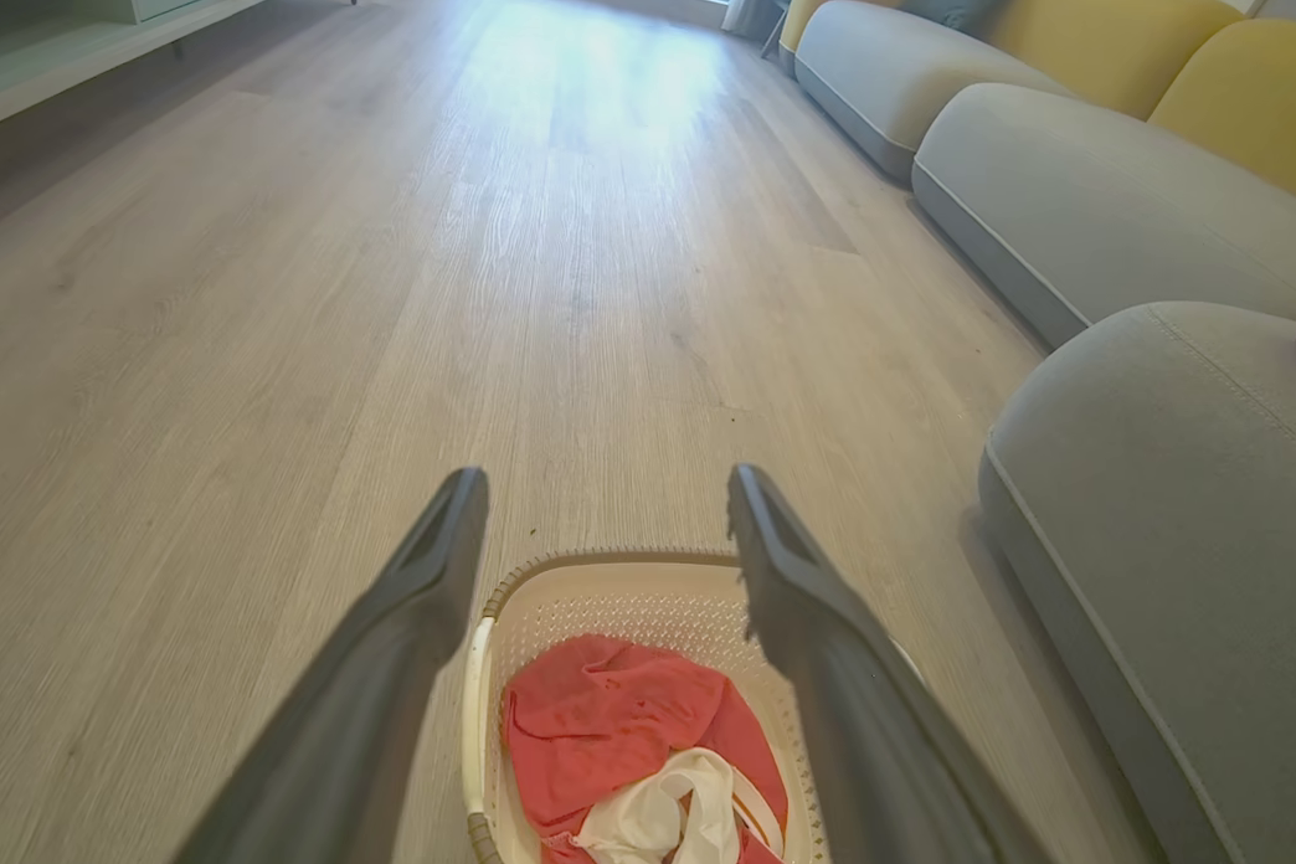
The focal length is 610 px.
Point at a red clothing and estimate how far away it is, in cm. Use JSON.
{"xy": [615, 704], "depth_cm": 47.6}
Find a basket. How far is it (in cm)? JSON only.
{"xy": [659, 598], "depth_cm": 50.2}
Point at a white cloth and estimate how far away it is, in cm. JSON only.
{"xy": [637, 828], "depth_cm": 41.8}
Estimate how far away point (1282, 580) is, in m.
0.420
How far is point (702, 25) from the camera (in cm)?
336.7
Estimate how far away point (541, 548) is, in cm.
64.2
